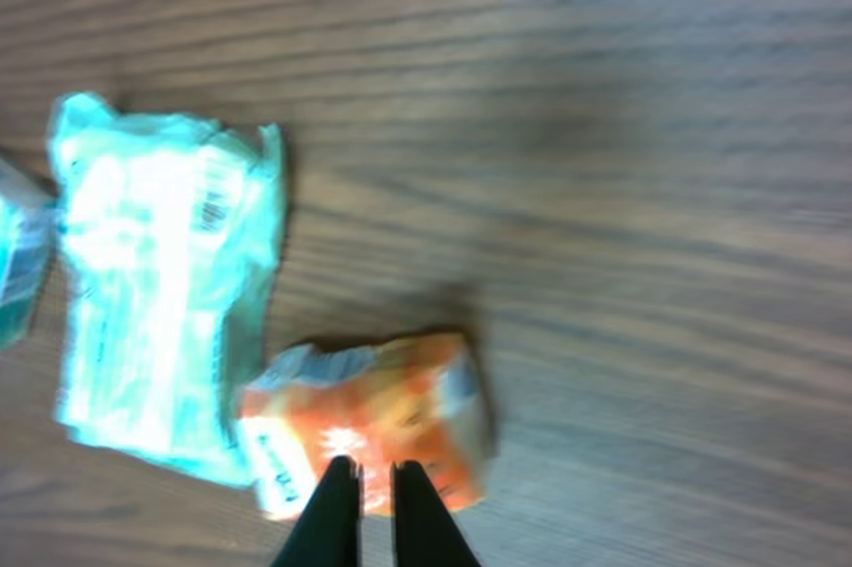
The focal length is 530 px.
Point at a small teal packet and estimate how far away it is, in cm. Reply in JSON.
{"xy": [172, 185], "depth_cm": 15.9}
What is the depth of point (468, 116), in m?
0.151
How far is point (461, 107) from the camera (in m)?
0.150
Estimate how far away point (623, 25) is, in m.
0.133
